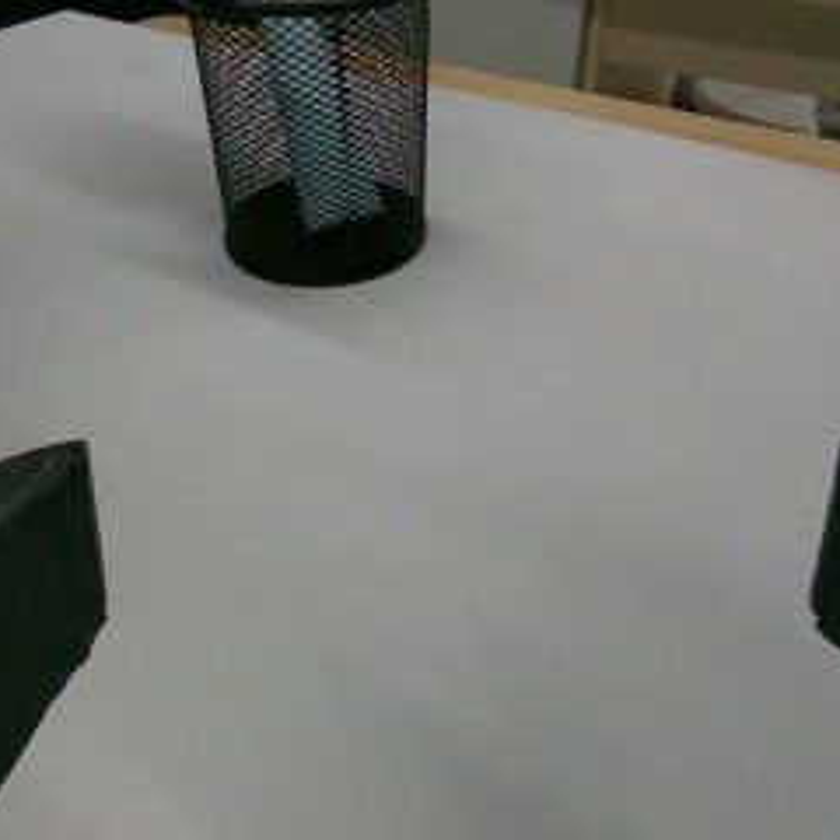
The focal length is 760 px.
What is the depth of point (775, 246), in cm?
30.1
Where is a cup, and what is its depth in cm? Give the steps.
Pixel: (323, 141)
Opposite edges: (211, 143), (425, 143)
Apparent size = 425 − 211 = 214 px
Physical size ≈ 7.6 cm
Distance = focal length × physical size ÷ apparent size = 760 × 7.6 ÷ 214 = 27.0 cm
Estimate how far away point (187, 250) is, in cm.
31.0
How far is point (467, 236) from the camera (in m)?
0.312
